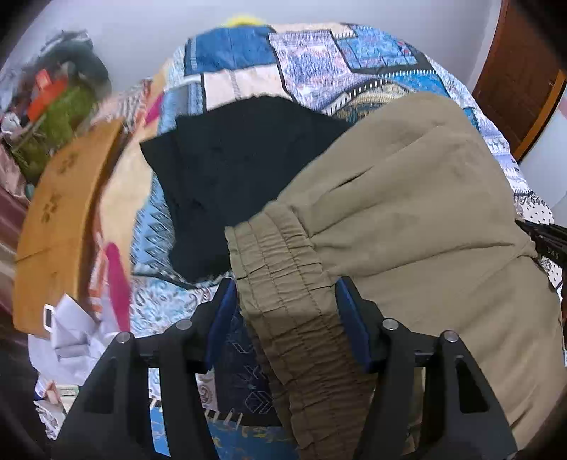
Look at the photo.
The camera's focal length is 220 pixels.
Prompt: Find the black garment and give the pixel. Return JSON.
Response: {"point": [234, 177]}

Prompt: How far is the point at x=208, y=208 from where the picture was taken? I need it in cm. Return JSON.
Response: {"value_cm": 22.2}

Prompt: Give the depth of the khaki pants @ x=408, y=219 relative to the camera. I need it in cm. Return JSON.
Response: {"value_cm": 11.6}

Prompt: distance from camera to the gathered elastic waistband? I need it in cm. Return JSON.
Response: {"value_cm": 11.6}

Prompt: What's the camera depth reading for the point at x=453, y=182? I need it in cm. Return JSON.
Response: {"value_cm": 11.5}

